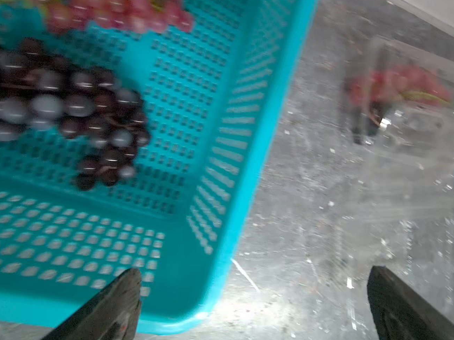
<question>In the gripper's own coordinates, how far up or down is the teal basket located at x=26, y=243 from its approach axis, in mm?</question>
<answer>Down: 47 mm.</answer>
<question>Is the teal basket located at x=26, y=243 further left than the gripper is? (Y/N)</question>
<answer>Y.</answer>
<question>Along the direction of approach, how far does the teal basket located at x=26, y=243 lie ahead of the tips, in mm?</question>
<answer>63 mm.</answer>
